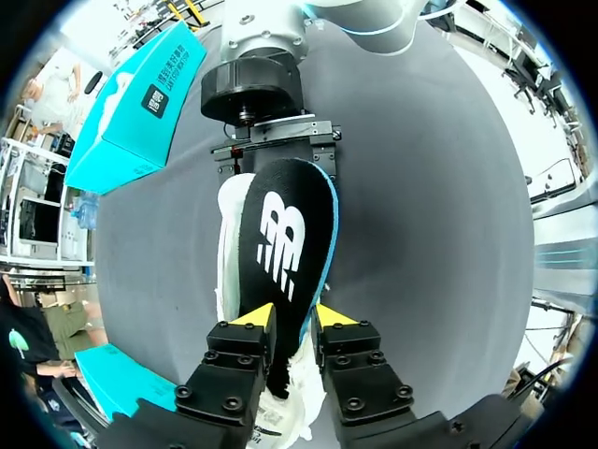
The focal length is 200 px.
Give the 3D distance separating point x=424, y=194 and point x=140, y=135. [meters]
about 0.412 m

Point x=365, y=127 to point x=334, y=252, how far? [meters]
about 0.165 m

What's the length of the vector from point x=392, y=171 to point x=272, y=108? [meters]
about 0.156 m

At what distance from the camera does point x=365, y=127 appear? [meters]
about 0.222 m

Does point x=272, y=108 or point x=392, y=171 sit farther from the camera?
point x=392, y=171

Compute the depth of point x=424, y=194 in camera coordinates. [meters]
about 0.200 m

